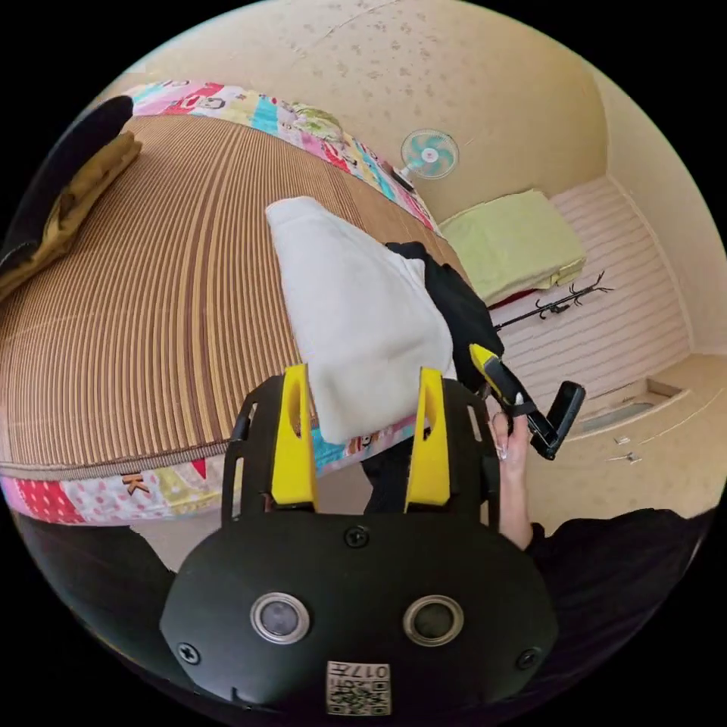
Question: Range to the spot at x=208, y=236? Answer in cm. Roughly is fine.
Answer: 20cm

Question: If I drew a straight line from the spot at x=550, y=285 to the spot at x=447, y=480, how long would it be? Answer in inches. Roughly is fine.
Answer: 103in

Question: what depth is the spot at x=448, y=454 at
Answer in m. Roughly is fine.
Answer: 0.07m

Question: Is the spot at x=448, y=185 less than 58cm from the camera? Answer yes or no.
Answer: No

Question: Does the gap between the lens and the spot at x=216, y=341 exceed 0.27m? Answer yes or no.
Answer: No

